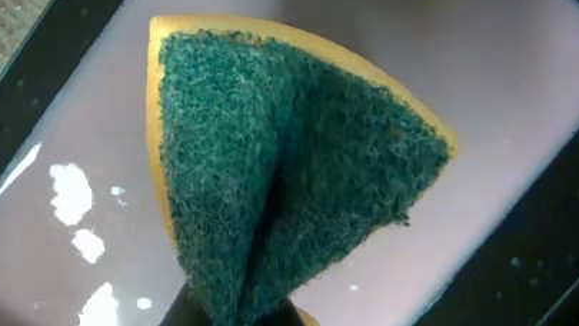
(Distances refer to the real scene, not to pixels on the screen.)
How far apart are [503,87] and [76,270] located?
184 mm

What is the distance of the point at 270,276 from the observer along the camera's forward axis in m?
0.076

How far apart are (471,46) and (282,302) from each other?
0.474 feet

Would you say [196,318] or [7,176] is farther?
[7,176]

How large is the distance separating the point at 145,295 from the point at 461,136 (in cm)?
14.2

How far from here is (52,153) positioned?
17.1 centimetres

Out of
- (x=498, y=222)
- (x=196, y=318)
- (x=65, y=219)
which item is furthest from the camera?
(x=498, y=222)

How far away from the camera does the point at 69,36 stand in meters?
0.145

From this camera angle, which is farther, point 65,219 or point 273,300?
point 65,219

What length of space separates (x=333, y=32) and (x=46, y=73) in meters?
0.105

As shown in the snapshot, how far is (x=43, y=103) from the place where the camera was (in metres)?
0.160

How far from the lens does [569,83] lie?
0.630ft

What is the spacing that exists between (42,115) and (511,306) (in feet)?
0.606

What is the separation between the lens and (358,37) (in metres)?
0.178

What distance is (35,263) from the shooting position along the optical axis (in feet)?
0.590

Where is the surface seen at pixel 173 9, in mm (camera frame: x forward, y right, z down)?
(165, -43, -57)

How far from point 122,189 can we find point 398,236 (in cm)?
11.2

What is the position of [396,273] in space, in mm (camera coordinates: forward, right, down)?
(200, 43, 45)

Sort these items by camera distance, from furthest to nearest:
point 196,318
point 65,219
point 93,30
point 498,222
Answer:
point 498,222 → point 65,219 → point 93,30 → point 196,318

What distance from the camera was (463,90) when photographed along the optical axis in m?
0.187

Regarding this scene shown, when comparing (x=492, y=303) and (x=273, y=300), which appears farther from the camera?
(x=492, y=303)

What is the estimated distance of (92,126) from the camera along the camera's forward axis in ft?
0.560

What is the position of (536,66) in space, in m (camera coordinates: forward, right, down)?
(0.189, 0.095, -0.038)
